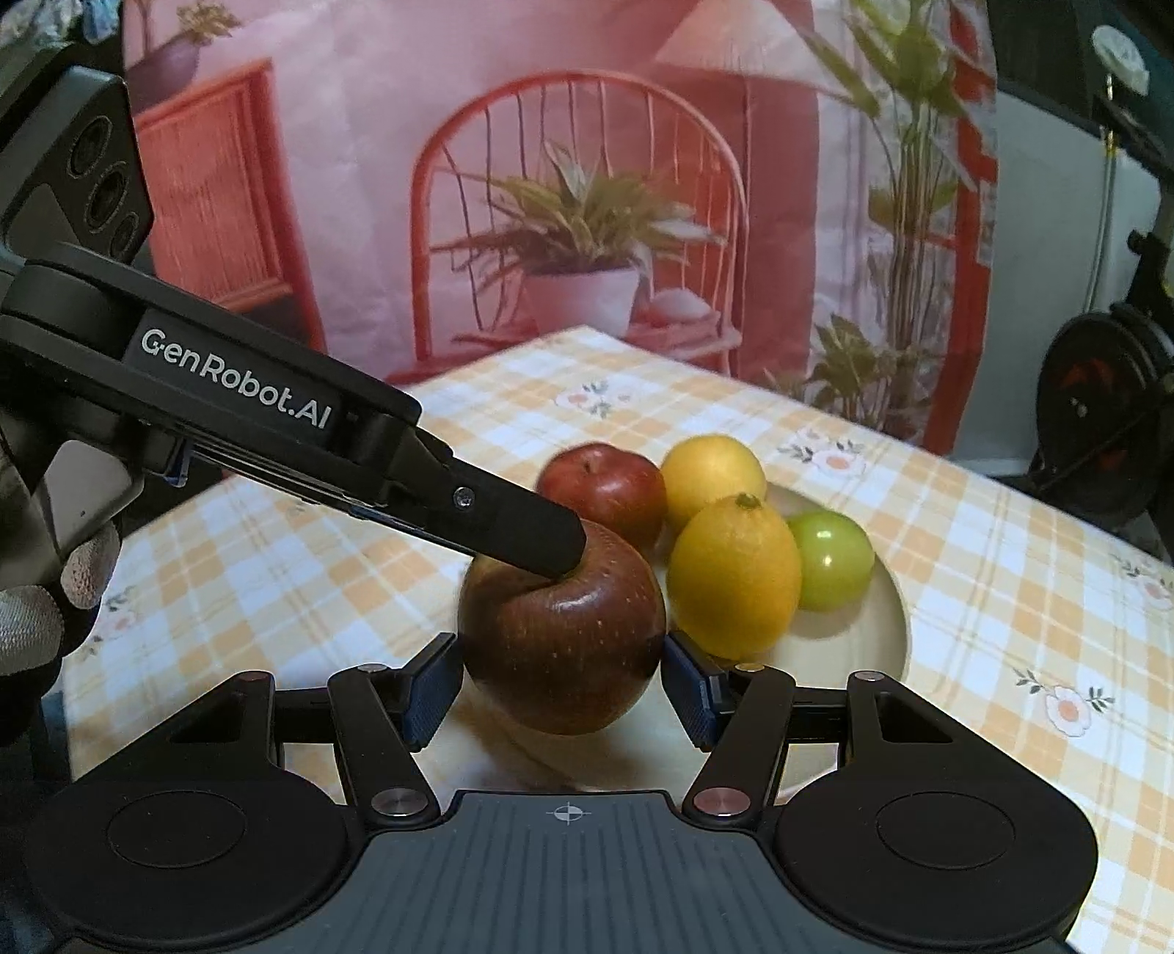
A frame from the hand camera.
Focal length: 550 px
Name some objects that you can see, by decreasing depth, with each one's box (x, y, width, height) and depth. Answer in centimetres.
1. yellow lemon: [660, 434, 107, 98], 24.9 cm
2. green fruit: [788, 510, 87, 102], 21.3 cm
3. white plate: [468, 484, 441, 317], 19.0 cm
4. yellow lemon: [666, 494, 136, 167], 18.9 cm

